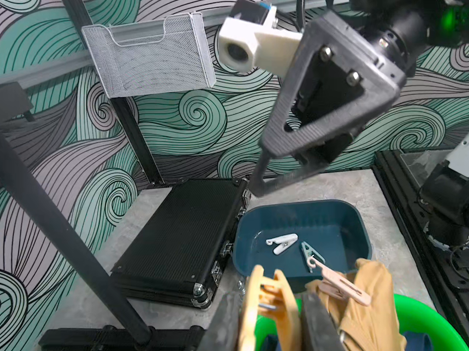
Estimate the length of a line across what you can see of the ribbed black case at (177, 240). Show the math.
True span ≈ 28.4 cm
Edges: (157, 301), (199, 179)
Apparent span = √((199 − 157)² + (301 − 179)²) = 129 px
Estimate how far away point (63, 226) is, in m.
0.26
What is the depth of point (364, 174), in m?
0.67
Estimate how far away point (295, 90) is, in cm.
13.9
